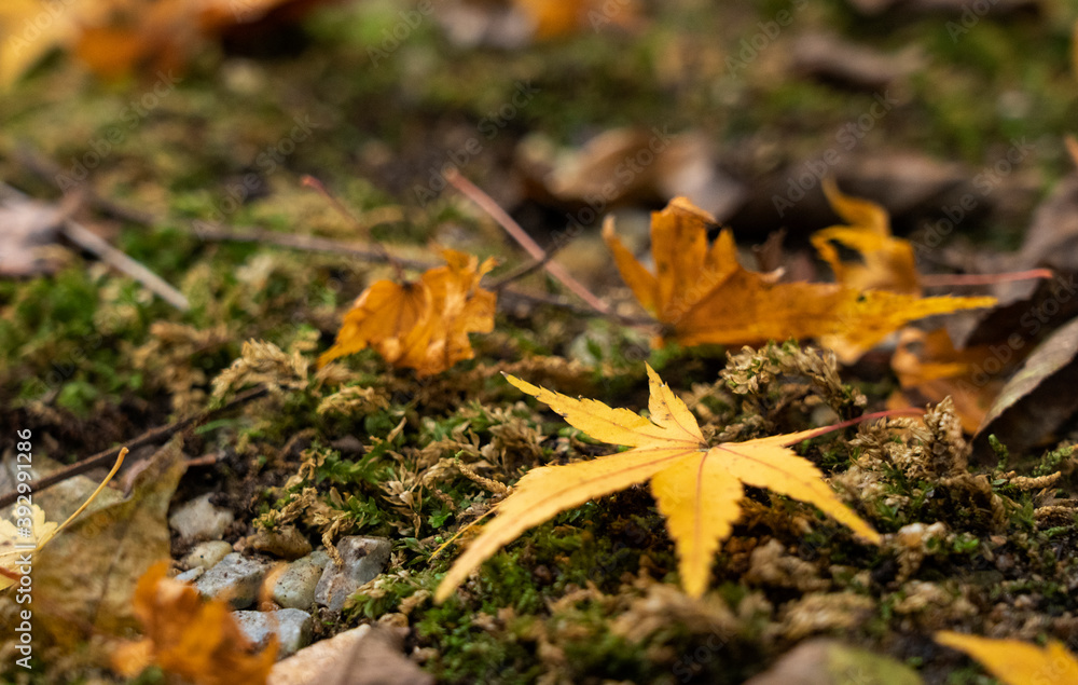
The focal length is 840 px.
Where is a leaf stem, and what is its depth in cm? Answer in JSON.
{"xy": [860, 420], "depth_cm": 13.1}
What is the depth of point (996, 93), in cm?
23.8
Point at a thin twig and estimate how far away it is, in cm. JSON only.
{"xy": [376, 256], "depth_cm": 18.5}
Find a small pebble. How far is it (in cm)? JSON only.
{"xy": [351, 570], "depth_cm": 12.5}
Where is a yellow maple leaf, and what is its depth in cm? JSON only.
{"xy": [671, 476], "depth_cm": 10.8}
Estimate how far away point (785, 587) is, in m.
0.107
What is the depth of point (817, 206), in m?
0.197
